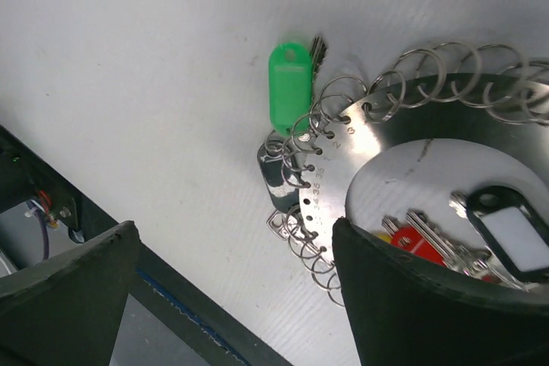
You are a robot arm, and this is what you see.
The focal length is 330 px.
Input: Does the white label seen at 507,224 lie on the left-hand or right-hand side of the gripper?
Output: right
